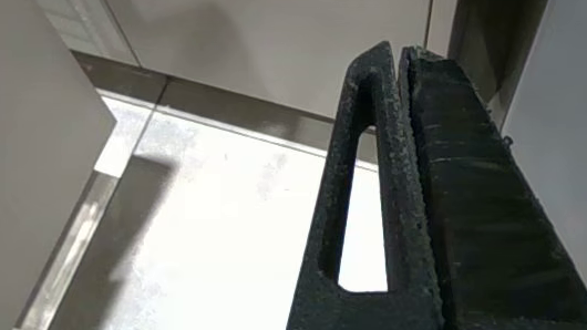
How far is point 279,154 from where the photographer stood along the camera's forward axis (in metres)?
0.830

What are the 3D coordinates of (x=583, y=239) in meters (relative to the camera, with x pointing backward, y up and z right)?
(-0.566, -0.060, 0.233)

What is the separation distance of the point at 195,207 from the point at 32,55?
0.283m

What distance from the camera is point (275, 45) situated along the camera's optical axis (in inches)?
25.22

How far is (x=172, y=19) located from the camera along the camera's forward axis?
66.7cm

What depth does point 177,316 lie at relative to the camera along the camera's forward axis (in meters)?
0.790

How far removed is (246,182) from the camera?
0.828 meters

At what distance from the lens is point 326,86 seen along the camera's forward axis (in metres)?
0.674

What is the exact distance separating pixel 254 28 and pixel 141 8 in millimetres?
118

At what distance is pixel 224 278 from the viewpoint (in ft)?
2.611

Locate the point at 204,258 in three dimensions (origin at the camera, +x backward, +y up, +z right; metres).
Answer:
(-0.805, -0.101, -0.097)

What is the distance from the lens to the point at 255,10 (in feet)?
1.960

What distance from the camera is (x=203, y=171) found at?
2.745 ft

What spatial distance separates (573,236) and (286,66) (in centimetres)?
29.3

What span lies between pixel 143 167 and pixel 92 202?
0.225ft

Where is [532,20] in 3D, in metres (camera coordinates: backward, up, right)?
(-0.382, 0.080, 0.132)
